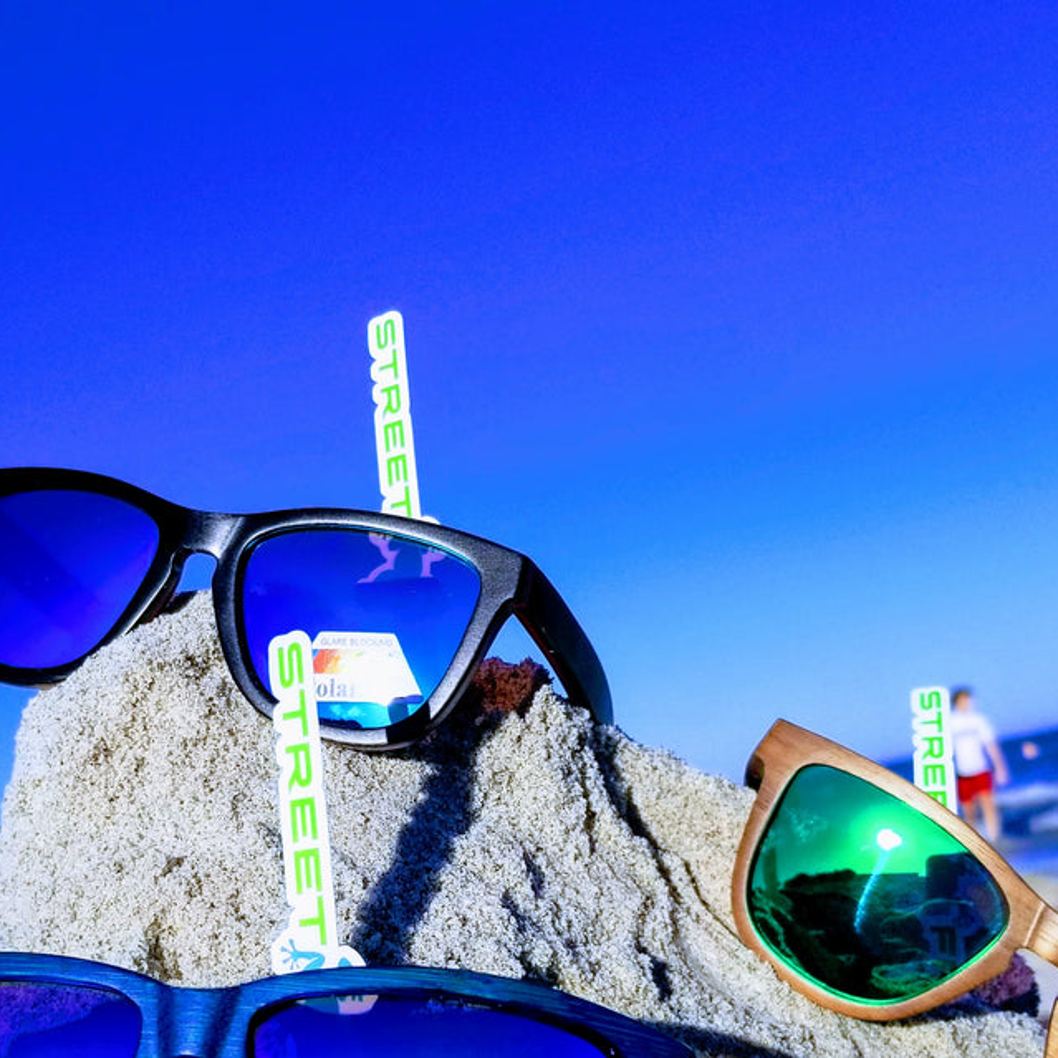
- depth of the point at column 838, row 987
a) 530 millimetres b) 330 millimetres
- b) 330 millimetres
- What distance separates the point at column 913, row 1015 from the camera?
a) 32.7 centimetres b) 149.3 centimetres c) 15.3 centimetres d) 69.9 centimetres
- a) 32.7 centimetres
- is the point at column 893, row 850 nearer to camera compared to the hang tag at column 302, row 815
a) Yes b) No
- b) No
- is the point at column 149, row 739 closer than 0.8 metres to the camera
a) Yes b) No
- a) Yes
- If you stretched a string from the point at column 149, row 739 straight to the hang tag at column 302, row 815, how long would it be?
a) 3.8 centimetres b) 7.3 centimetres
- b) 7.3 centimetres
